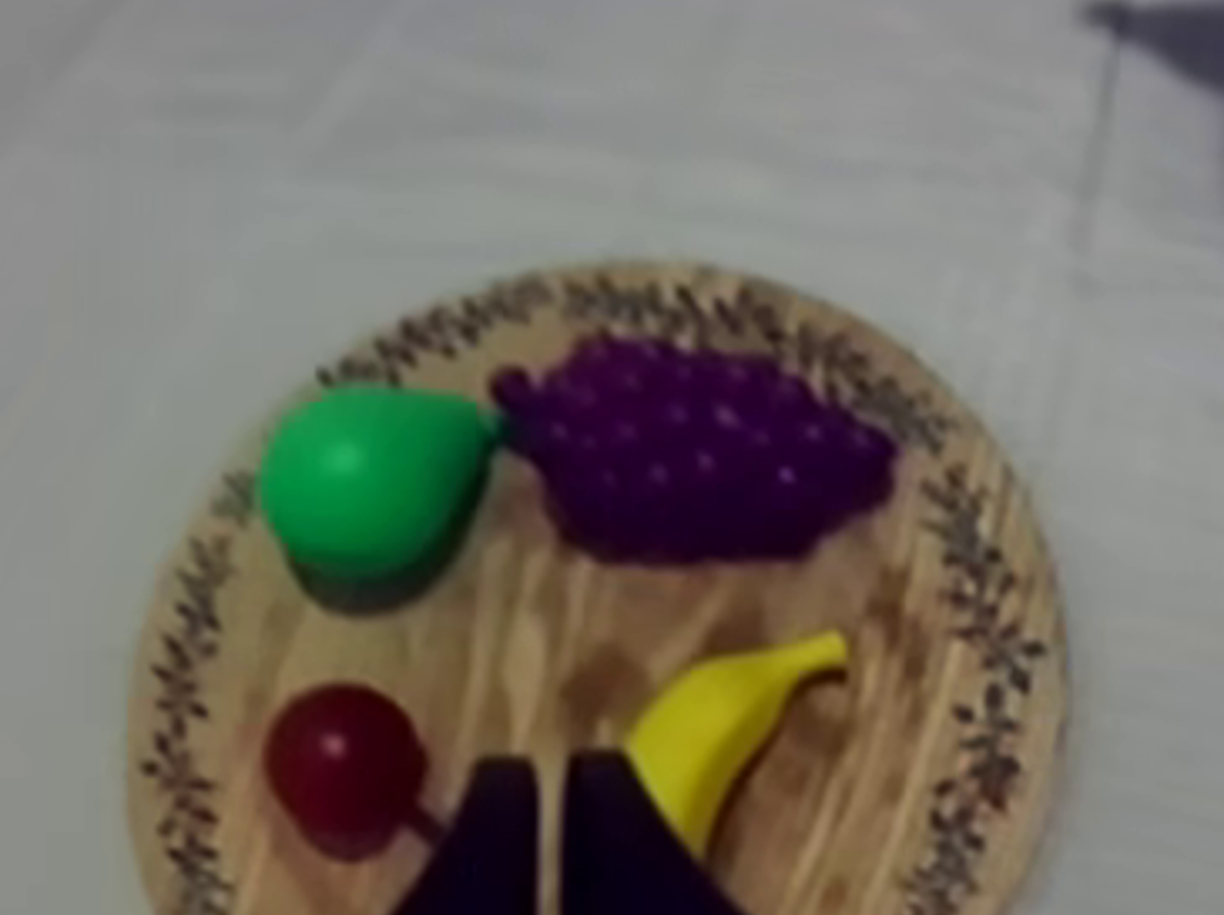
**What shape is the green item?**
It is pear-shaped, rounded at one end and narrowing to a point at the other.

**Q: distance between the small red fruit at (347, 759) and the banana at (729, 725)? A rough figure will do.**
About 0.12m.

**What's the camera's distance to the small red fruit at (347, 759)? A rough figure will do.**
Roughly 0.40m.

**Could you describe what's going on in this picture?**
Several pieces of what look like toy fruit, in green, purple, red and yellow, sit on a round wooden board with a dark decorative pattern around its edge. The board rests on a pale, slightly creased surface. Two dark gripper fingers reach in from the bottom of the view.

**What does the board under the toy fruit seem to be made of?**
It seems to be made of wood, with a visible grain.

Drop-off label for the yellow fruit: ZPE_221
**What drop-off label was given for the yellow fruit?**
ZPE_221

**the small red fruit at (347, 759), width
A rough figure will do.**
My estimate is 0.05m.

